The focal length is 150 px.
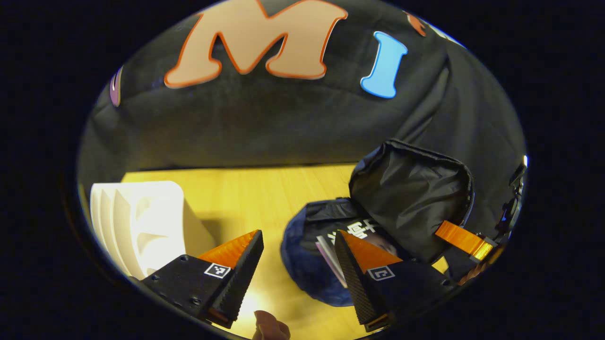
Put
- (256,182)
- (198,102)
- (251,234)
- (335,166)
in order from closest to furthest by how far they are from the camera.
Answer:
1. (251,234)
2. (198,102)
3. (256,182)
4. (335,166)

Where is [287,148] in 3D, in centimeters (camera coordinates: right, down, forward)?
(-4.7, -8.2, 45.0)

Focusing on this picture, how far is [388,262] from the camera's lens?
73 mm

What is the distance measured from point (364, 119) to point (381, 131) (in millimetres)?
110

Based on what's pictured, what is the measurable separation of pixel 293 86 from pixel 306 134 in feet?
0.553

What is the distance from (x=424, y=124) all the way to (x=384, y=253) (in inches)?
30.44

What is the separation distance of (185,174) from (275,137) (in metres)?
0.368

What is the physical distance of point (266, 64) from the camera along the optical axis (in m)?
0.234

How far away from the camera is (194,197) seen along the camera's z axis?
1.225 feet

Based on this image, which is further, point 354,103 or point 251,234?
point 354,103

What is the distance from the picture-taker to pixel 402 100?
41.8cm

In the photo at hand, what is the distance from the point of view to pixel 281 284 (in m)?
0.255

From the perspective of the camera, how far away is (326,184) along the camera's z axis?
21.19 inches

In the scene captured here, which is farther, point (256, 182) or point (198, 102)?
point (256, 182)

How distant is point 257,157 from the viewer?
0.439m

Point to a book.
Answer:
(350, 233)

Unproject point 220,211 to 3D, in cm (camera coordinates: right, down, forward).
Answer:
(-23.5, 12.3, 36.9)

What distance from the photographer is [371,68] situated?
30.3 centimetres

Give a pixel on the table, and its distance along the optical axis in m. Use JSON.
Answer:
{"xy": [264, 193], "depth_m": 0.459}
